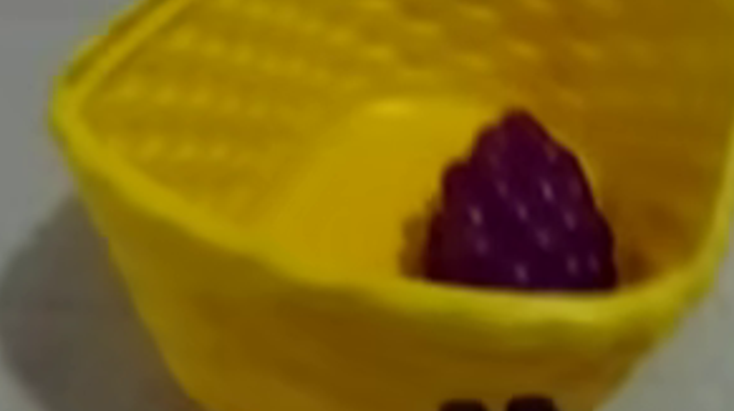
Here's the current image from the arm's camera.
> Give a pixel on the basket, and its distance along the optical axis in centimetres.
[354, 371], 24.3 cm
> The spot at [361, 74] and the grapes: which of them is farther from the lens?
The spot at [361, 74]
> Depth reading at the spot at [609, 331]?
22.1 cm
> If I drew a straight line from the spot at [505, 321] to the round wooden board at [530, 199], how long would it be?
Not in this picture
